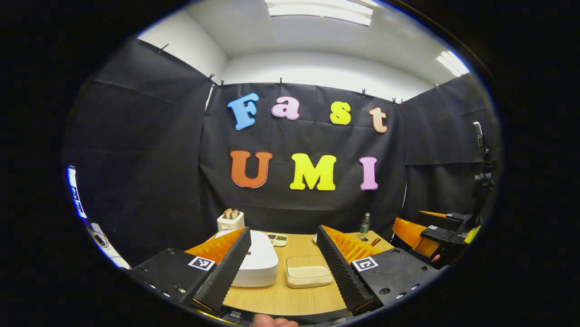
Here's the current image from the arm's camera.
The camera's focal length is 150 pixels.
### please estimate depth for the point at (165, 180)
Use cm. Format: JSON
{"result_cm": 66.4}

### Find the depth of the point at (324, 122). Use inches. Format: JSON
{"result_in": 41.3}

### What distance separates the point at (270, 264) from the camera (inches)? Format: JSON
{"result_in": 13.1}

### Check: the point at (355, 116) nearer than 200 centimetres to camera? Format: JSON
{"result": true}

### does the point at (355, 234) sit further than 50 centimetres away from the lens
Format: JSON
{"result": true}

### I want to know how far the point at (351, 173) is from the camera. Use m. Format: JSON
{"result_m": 1.025}

